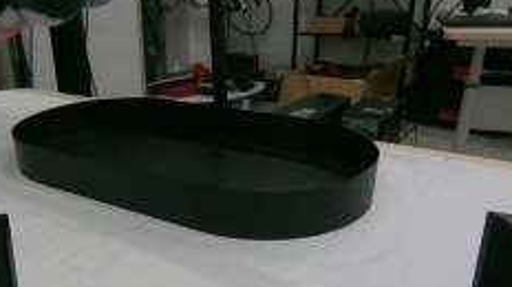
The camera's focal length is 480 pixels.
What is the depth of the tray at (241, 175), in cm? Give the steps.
Physical span ~ 24.9 cm
Opposite edges: (16, 144), (373, 191)
Apparent span = sqrt((373 - 16)**2 + (191 - 144)**2) = 360 px
Distance from the camera = focal length * physical span / apparent span = 480 * 24.9 / 360 = 33.2 cm
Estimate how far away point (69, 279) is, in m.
0.241
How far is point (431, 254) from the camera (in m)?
0.248
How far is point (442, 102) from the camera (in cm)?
256.8
